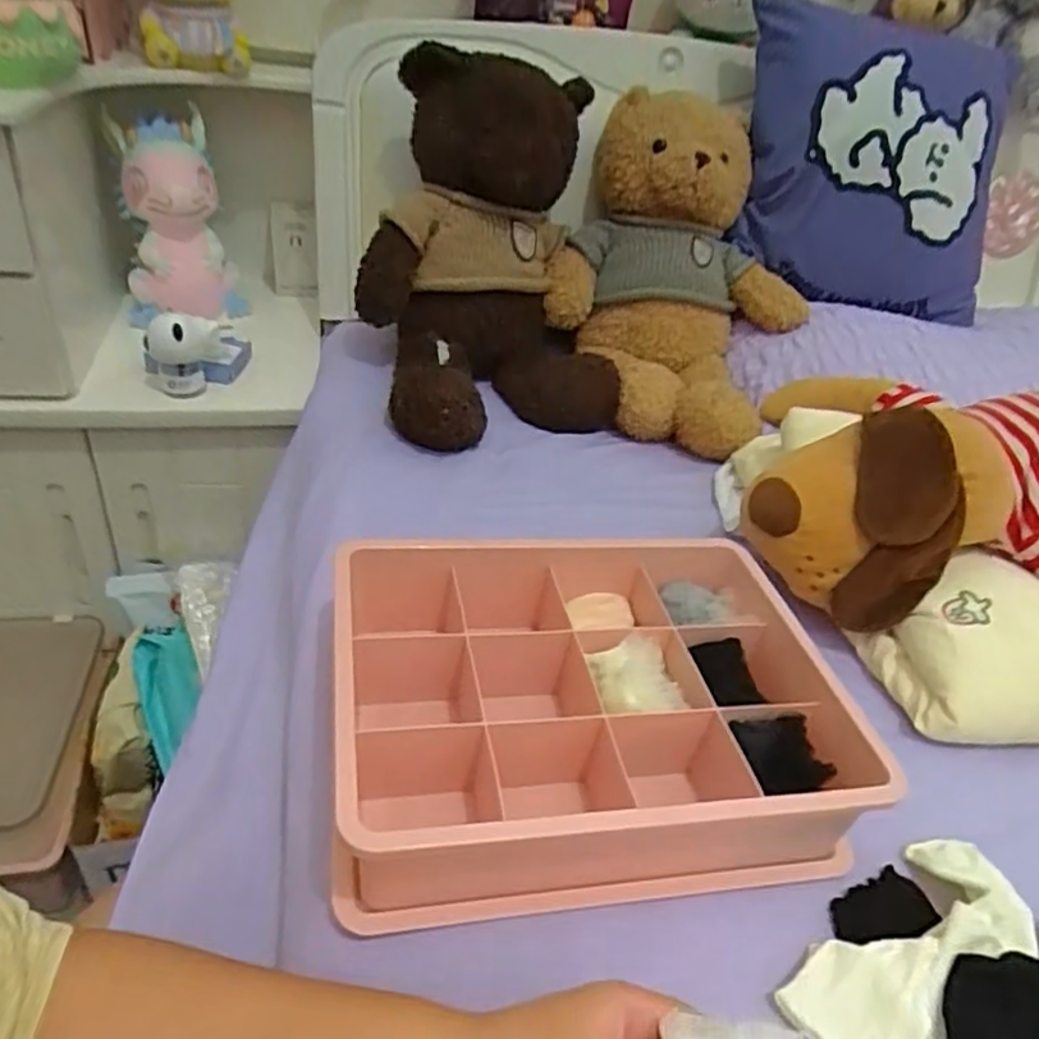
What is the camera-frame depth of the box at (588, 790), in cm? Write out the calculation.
Opposite edges: (336, 801), (904, 779)
Physical size across the view ≈ 35.2 cm
Size in pixels = √((904 − 336)² + (801 − 779)²) = 568 px
Focal length ≈ 760 px
Distance = focal length × physical size / size in pixels = 760 × 35.2 / 568 = 47.1 cm
